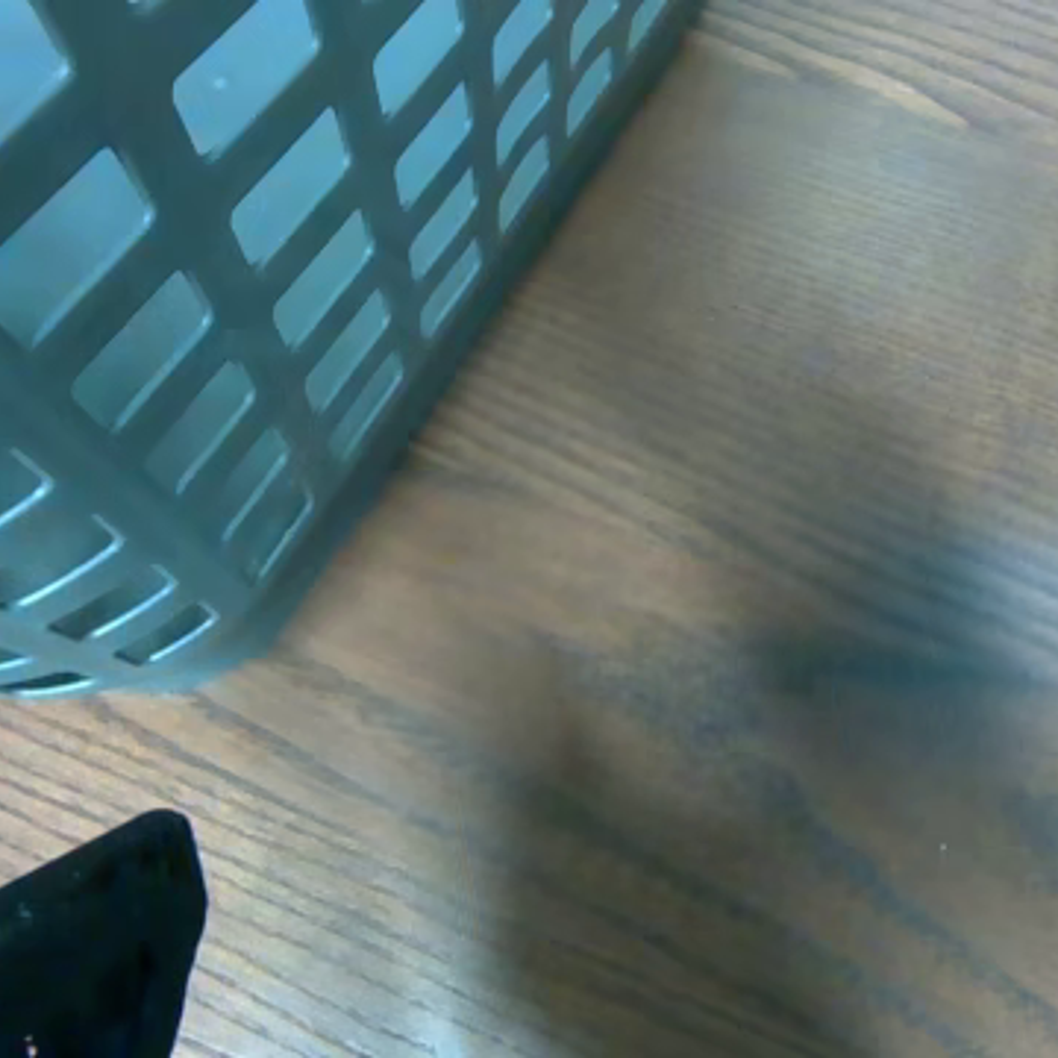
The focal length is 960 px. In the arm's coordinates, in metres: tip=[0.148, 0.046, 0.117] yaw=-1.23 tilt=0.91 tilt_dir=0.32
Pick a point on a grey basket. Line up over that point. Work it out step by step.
Grey basket: at (1, 336)
Going straight down, the gripper lands at: (631, 938)
Offset right in the picture ≈ -0.073 m
Offset up in the picture ≈ 0.055 m
Picture right, in the arm's axes = (cos(yaw), sin(yaw)) = (cos(-1.23), sin(-1.23)) = (0.334, -0.942)
Picture up, in the arm's axes = (-sin(yaw), cos(yaw)) = (0.942, 0.334)
Move = offset right · picture right + offset up · picture up = -0.073 · (0.334, -0.942) + 0.055 · (0.942, 0.334) = (0.027, 0.087) m
New position = tip + move = (0.148, 0.046) + (0.027, 0.087) = (0.175, 0.133) m
Distance to move = √(0.027² + 0.087²) = 0.091 m
Lined up to begin with (within 0.02 m)? 0.091 ≥ 0.02, so no
